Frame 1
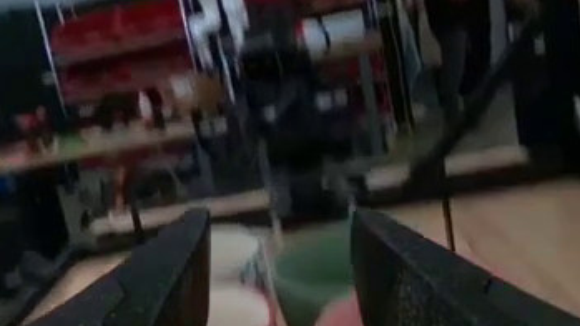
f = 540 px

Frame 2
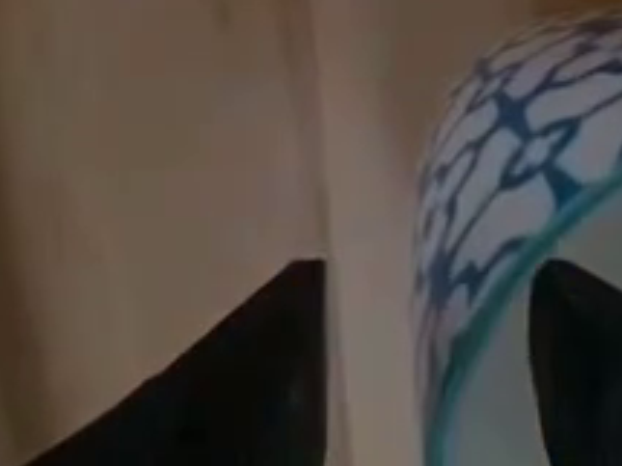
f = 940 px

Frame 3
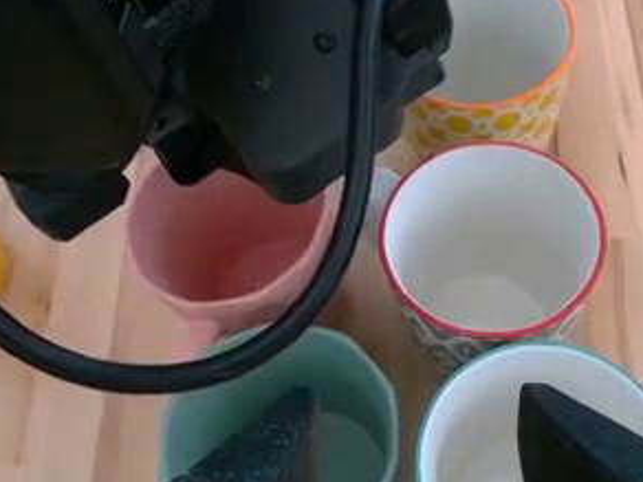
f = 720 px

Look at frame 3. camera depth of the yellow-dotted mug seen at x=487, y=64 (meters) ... 0.36
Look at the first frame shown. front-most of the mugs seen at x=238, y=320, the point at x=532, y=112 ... mugs seen at x=238, y=320
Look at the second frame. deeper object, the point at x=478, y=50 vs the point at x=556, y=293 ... point at x=478, y=50
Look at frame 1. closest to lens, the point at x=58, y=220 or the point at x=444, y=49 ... point at x=58, y=220
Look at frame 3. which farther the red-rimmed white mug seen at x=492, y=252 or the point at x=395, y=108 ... red-rimmed white mug seen at x=492, y=252
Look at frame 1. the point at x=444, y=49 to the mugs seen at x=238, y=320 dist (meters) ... 4.00
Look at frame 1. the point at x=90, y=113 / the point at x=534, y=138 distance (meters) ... 3.07
